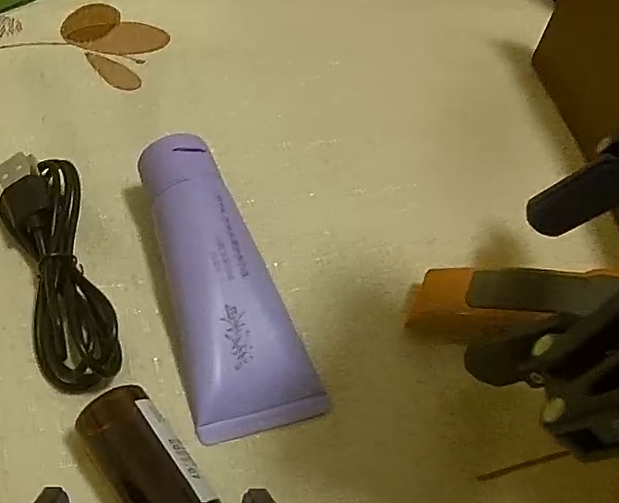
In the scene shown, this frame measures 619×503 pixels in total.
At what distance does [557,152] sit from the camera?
34.6 centimetres

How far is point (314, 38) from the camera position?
1.153 ft

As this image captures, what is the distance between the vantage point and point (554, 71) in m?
0.379

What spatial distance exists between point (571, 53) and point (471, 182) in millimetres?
140

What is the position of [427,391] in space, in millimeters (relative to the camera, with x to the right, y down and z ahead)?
(43, 48, 221)

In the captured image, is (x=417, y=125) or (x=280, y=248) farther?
(x=417, y=125)

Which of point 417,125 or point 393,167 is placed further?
point 417,125

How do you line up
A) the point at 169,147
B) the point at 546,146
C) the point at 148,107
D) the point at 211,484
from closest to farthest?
1. the point at 211,484
2. the point at 169,147
3. the point at 148,107
4. the point at 546,146

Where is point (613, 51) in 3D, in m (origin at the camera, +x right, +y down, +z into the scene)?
(0.176, -0.115, 0.321)

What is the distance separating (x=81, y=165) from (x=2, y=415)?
0.372ft

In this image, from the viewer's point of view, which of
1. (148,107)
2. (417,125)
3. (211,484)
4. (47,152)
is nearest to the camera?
(211,484)

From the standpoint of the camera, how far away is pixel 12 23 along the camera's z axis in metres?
0.306

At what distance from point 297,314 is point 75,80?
6.20 inches

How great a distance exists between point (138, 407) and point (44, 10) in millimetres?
255

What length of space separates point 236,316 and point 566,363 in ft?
0.339

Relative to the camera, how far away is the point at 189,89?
0.295 metres

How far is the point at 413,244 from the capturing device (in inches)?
10.43

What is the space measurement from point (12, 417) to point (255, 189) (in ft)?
0.438

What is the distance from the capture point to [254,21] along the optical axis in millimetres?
349

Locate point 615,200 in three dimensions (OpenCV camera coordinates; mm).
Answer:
(110, -21, 210)

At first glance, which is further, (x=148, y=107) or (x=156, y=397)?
(x=148, y=107)

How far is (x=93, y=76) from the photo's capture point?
0.944ft

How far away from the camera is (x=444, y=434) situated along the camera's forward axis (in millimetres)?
212
